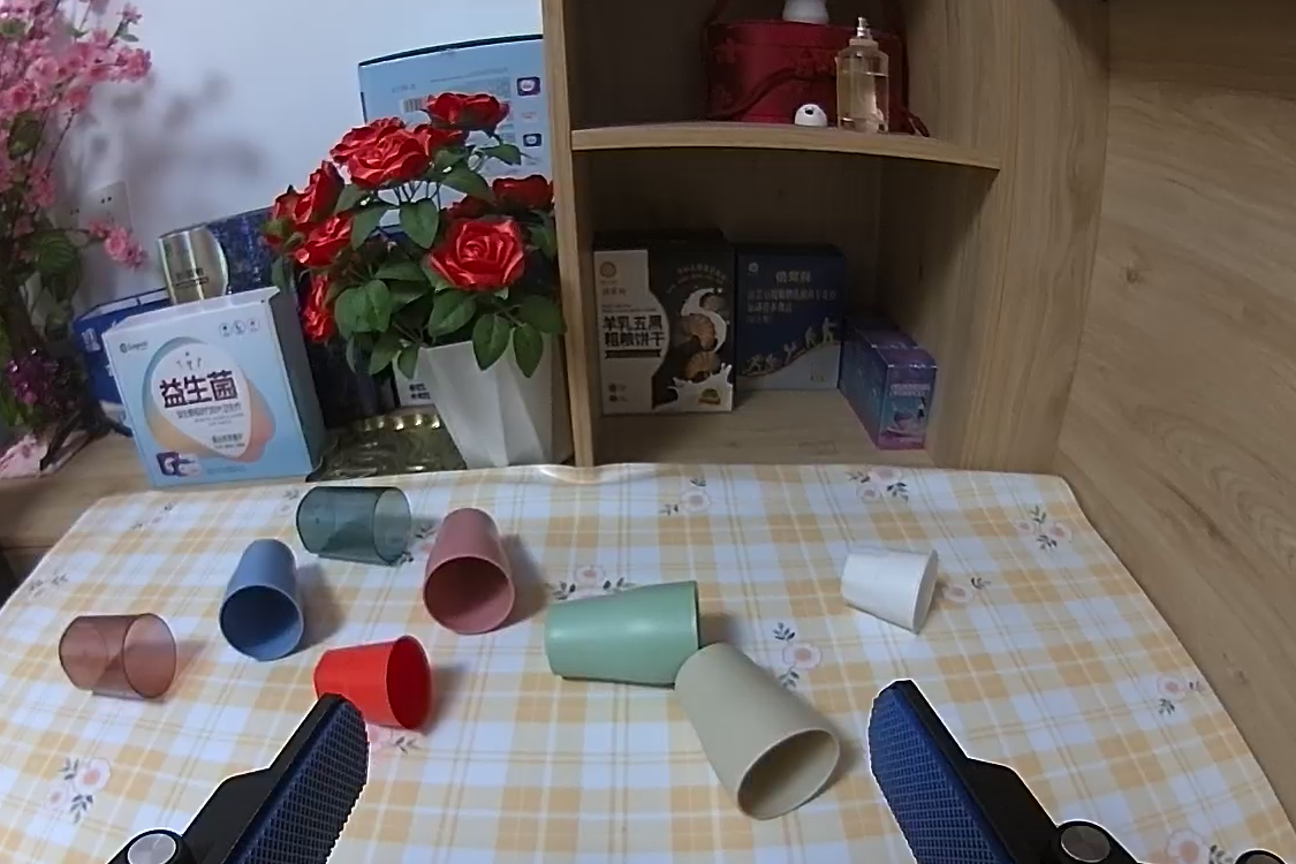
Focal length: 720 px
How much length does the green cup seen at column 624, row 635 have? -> Roughly 10.9 cm
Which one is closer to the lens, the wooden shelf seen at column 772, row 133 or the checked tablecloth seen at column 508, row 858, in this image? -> The checked tablecloth
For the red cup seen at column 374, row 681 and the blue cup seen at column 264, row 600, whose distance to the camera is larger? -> The blue cup
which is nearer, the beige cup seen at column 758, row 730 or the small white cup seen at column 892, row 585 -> The beige cup
